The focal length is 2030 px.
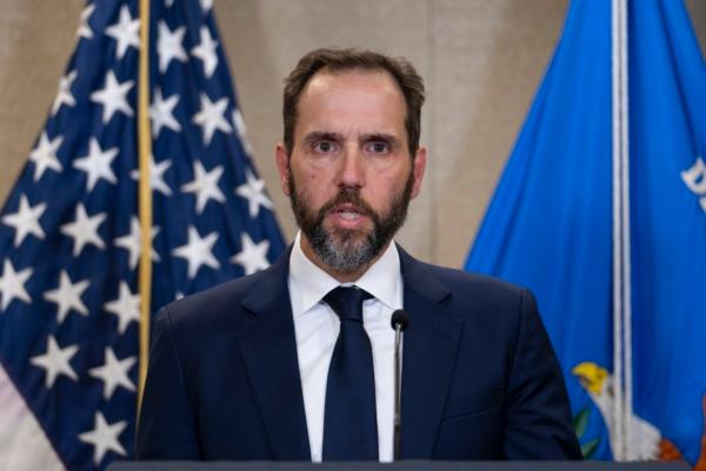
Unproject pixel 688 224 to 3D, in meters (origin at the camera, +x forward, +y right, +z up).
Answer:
(5.75, 0.95, 0.03)

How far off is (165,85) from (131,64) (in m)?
0.14

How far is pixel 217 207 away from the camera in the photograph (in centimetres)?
633

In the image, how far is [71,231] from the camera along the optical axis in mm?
6109

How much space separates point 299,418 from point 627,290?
2312 mm

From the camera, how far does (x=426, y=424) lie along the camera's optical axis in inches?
141

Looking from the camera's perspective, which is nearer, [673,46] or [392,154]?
[392,154]

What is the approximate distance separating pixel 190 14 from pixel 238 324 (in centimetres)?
276

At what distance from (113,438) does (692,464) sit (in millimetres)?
1716

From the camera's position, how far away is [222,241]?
6.34 metres

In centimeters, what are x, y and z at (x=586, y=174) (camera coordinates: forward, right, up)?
(595, 68, 18)

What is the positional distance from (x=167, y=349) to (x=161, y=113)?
2557 millimetres

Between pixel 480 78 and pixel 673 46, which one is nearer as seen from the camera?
pixel 673 46

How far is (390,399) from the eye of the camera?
364 cm

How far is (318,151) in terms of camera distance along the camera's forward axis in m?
3.77

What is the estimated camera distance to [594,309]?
589 centimetres

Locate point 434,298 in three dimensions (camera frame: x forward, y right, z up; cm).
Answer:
(392, 16, -12)

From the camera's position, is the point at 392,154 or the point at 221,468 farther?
the point at 392,154

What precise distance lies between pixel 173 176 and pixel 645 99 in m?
1.48

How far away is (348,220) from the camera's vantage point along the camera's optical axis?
371 cm

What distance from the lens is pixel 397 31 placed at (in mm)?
7430

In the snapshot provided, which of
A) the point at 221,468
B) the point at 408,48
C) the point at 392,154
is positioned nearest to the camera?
the point at 221,468

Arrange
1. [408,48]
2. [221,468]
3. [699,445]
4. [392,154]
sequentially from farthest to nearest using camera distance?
[408,48]
[699,445]
[392,154]
[221,468]
